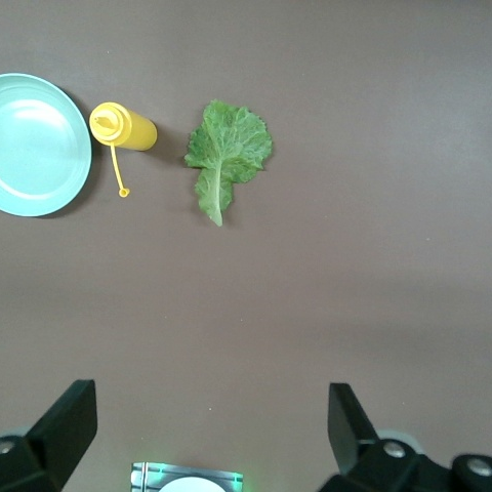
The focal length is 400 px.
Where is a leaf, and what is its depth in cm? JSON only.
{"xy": [230, 149], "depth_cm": 56.6}
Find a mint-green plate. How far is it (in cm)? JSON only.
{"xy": [22, 144], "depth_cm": 58.3}
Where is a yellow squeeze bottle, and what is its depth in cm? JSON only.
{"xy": [115, 125], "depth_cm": 43.4}
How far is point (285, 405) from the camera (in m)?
0.67
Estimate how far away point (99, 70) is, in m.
0.57
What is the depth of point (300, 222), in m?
0.61
